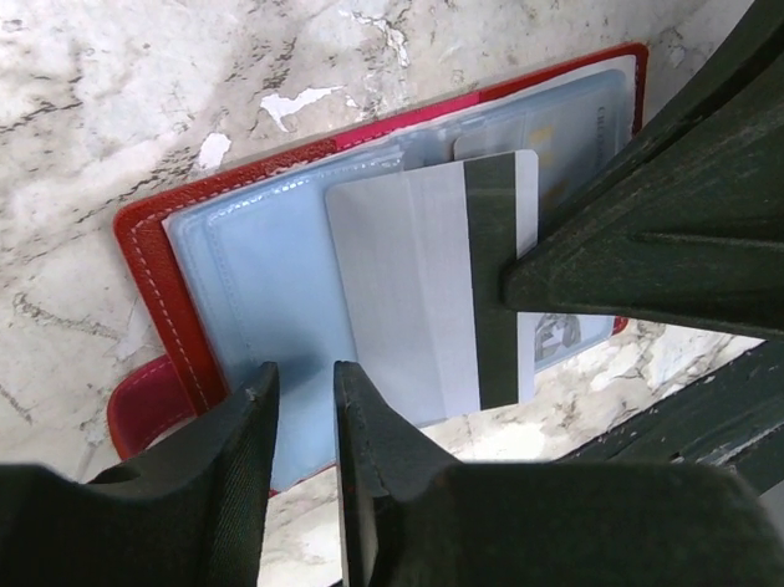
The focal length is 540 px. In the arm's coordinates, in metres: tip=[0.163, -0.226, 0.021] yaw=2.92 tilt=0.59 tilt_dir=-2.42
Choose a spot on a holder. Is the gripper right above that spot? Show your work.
Holder: at (161, 280)
Where the gripper would land: (299, 362)
Offset right in the picture ≈ -0.034 m
Offset up in the picture ≈ 0.029 m
Picture right, in the arm's axes = (cos(yaw), sin(yaw)) = (cos(2.92), sin(2.92)) = (-0.976, 0.220)
Picture up, in the arm's axes = (-sin(yaw), cos(yaw)) = (-0.220, -0.976)
Move = offset right * picture right + offset up * picture up = -0.034 * (-0.976, 0.220) + 0.029 * (-0.220, -0.976) = (0.027, -0.036) m
Target = tip + move = (0.163, -0.226) + (0.027, -0.036) = (0.190, -0.262) m
Distance to move = sqrt(0.027^2 + (-0.036)^2) = 0.045 m
Lined up (within 0.02 m)? 0.045 >= 0.02, so no
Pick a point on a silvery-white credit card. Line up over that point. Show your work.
Silvery-white credit card: at (410, 292)
Where the gripper would land: (299, 362)
Offset right in the picture ≈ 0.032 m
Offset up in the picture ≈ 0.019 m
Picture right, in the arm's axes = (cos(yaw), sin(yaw)) = (cos(2.92), sin(2.92)) = (-0.976, 0.220)
Picture up, in the arm's axes = (-sin(yaw), cos(yaw)) = (-0.220, -0.976)
Move = offset right * picture right + offset up * picture up = 0.032 * (-0.976, 0.220) + 0.019 * (-0.220, -0.976) = (-0.035, -0.012) m
Target = tip + move = (0.163, -0.226) + (-0.035, -0.012) = (0.128, -0.238) m
Distance to move = sqrt((-0.035)^2 + (-0.012)^2) = 0.037 m
Lined up already (within 0.02 m)? 0.037 >= 0.02, so no
